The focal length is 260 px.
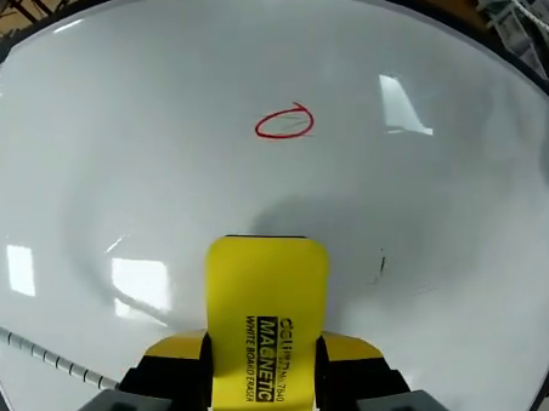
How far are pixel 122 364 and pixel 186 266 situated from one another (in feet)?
0.334

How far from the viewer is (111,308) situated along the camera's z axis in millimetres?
143

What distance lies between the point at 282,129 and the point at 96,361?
227 mm

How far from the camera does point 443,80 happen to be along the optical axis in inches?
6.67

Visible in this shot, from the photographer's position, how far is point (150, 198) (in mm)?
150

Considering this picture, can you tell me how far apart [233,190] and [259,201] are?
17mm

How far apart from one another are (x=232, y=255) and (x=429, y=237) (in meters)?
0.144

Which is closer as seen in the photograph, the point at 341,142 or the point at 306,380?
the point at 306,380

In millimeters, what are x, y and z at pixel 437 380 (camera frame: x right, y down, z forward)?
(149, 151, 153)

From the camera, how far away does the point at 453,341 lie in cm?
15.6

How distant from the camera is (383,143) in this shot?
0.161 metres

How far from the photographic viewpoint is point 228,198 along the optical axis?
153 mm

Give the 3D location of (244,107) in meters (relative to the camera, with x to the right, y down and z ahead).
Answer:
(-0.019, -0.064, 0.157)

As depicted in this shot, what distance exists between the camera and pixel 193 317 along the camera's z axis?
0.147 m

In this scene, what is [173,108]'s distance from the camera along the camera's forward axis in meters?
0.155

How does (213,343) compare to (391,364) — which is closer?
(213,343)

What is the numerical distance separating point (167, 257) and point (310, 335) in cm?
10.4

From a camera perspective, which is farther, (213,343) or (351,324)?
(351,324)

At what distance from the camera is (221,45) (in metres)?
0.160

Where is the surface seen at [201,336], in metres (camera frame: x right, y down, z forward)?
(-0.027, 0.048, 0.083)

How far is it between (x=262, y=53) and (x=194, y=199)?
11.3 cm
